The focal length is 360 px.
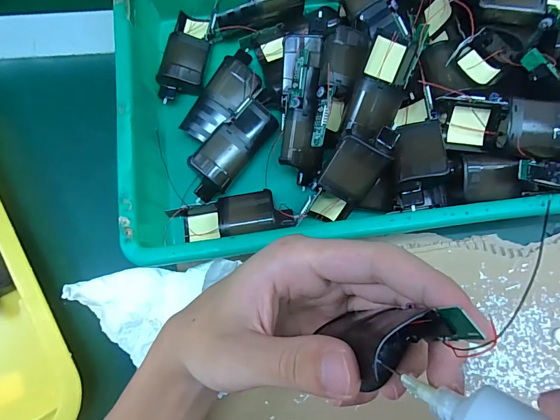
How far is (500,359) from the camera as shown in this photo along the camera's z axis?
0.844 feet

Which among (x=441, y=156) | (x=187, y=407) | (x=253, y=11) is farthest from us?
(x=253, y=11)

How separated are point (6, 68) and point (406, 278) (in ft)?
1.317

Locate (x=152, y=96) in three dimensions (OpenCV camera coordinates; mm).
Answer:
(-104, -92, 295)

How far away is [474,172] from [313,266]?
0.532 ft

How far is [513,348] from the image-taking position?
0.854ft

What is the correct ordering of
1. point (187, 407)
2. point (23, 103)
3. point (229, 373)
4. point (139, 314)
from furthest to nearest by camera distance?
1. point (23, 103)
2. point (139, 314)
3. point (187, 407)
4. point (229, 373)

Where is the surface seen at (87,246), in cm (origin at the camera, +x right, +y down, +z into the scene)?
(-15.4, 3.0, 28.9)

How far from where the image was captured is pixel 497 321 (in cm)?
26.6

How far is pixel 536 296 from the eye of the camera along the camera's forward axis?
0.881ft

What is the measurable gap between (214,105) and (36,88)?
183mm

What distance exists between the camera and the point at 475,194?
24.3cm

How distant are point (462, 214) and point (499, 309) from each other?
0.317 feet

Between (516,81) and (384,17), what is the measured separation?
4.37 inches

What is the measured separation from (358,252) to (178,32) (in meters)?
0.274

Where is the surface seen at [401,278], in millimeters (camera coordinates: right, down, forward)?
(45, 25, 129)

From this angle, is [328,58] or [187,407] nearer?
[187,407]

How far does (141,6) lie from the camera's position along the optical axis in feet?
0.997

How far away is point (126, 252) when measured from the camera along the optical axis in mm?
232

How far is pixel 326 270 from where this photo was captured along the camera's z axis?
14.8cm

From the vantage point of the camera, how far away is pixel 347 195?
253 mm

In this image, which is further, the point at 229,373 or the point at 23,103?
the point at 23,103

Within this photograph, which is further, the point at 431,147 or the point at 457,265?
the point at 457,265
